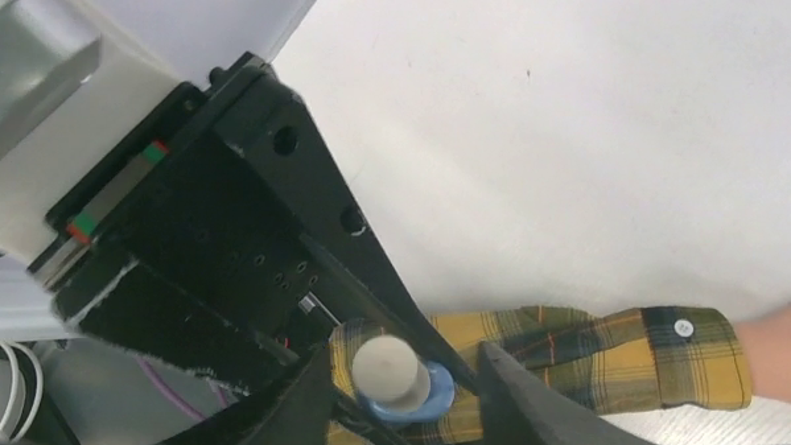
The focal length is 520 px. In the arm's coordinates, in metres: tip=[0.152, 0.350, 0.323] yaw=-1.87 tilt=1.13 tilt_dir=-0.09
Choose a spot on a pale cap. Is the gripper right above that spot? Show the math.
Pale cap: pixel (390, 369)
Going straight down, the gripper lands at: (431, 358)
Offset right in the image ≈ -0.009 m
Offset up in the image ≈ -0.004 m
Image right, in the arm's axes = (cos(yaw), sin(yaw)) = (cos(-1.87), sin(-1.87)) = (-0.295, -0.956)
Image up, in the arm's axes = (-sin(yaw), cos(yaw)) = (0.956, -0.295)
Move = offset right × image right + offset up × image up = -0.009 × (-0.295, -0.956) + (-0.004) × (0.956, -0.295) = (-0.001, 0.010) m
New position = tip + move = (0.152, 0.350) + (-0.001, 0.010) = (0.151, 0.360) m
Length of the move = √((-0.001)² + 0.010²) = 0.010 m
Lined up (within 0.02 m)? 0.010 < 0.02, so yes
